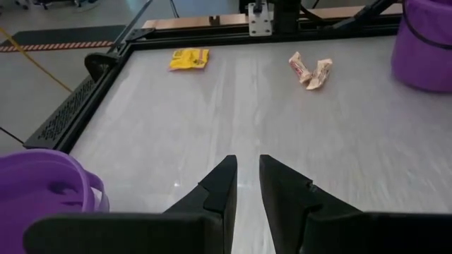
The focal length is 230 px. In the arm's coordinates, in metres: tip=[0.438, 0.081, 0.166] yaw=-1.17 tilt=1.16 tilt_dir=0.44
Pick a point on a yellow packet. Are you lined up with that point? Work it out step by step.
Yellow packet: pixel (191, 57)
Going straight down, the gripper lands: below the image
Offset right in the image ≈ -0.102 m
Offset up in the image ≈ 0.385 m
Image right, in the arm's axes = (cos(yaw), sin(yaw)) = (cos(-1.17), sin(-1.17)) = (0.390, -0.921)
Image up, in the arm's axes = (-sin(yaw), cos(yaw)) = (0.921, 0.390)
Move = offset right × image right + offset up × image up = -0.102 × (0.390, -0.921) + 0.385 × (0.921, 0.390) = (0.315, 0.244) m
Goal = tip + move = (0.438, 0.081) + (0.315, 0.244) = (0.753, 0.325) m
Distance to move = √(0.315² + 0.244²) = 0.398 m
Lined up (within 0.02 m)? 0.398 ≥ 0.02, so no
